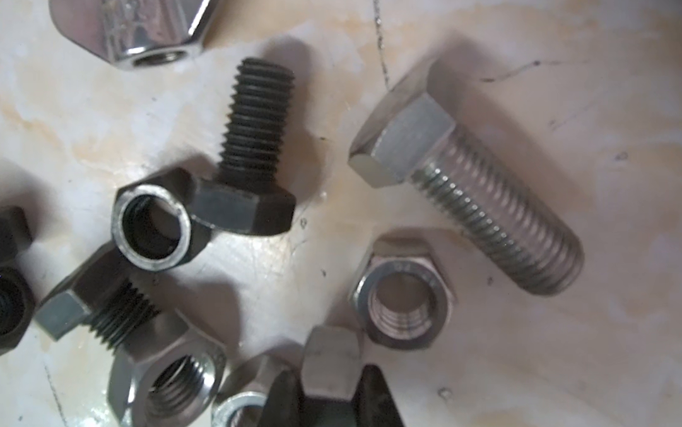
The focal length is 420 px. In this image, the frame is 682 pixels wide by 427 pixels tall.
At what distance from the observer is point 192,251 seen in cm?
10.1

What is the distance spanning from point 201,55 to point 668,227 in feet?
0.37

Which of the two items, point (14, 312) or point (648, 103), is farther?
point (14, 312)

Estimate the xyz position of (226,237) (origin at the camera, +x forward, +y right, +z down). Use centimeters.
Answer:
(11.0, -3.0, 0.5)

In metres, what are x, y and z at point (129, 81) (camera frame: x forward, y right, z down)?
(0.102, -0.053, -0.031)

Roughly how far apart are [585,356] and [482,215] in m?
0.05

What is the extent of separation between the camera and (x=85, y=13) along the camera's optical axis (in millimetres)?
93

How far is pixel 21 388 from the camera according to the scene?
0.432 ft

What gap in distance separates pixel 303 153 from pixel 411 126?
0.112 ft

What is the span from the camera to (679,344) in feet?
0.34

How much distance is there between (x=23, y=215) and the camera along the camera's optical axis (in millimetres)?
114

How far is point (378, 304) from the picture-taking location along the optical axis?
0.10m

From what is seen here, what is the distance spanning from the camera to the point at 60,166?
0.363ft

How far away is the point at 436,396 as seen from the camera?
0.12 m

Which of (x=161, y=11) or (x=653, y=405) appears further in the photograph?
(x=653, y=405)

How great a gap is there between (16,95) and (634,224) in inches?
6.10
